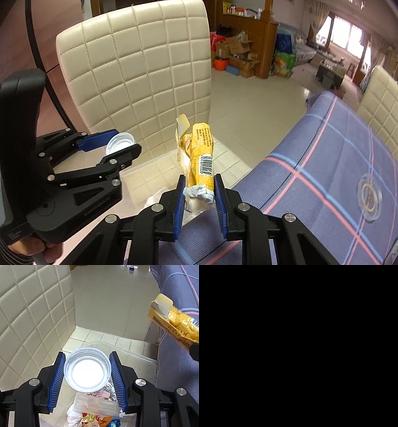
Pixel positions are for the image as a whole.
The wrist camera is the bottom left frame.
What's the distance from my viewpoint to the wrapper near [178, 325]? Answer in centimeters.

11.4 centimetres.

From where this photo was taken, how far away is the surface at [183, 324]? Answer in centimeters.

11.2 centimetres.

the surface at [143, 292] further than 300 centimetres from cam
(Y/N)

N.

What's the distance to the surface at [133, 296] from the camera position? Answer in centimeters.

148.4 centimetres.

